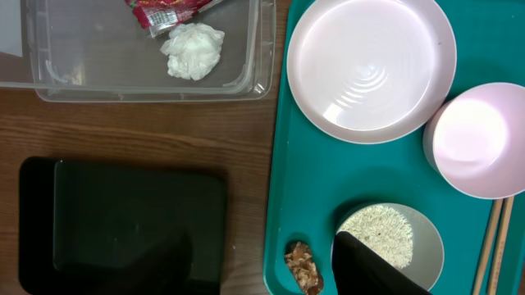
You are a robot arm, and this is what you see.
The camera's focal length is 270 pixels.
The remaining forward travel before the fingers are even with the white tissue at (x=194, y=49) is 251 millimeters.
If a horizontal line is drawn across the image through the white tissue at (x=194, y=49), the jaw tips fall below it.
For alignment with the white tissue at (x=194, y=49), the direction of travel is left.
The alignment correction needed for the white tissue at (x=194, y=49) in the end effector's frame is 78 millimeters to the left and 40 millimeters up.
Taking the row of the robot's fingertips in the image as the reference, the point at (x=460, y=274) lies below it.
